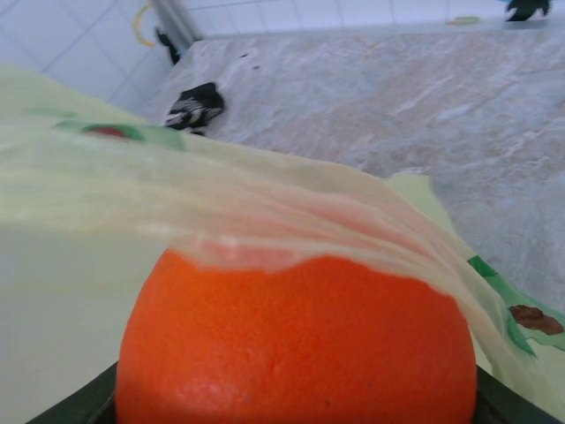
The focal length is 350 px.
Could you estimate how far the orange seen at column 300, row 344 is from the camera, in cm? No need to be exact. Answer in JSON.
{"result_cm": 6}
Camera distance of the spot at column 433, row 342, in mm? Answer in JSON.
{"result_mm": 65}
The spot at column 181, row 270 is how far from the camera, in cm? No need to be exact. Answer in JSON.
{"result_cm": 7}
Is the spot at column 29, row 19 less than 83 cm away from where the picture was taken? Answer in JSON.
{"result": true}
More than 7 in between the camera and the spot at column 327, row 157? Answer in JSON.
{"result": true}
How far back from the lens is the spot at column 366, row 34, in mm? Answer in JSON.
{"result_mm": 463}
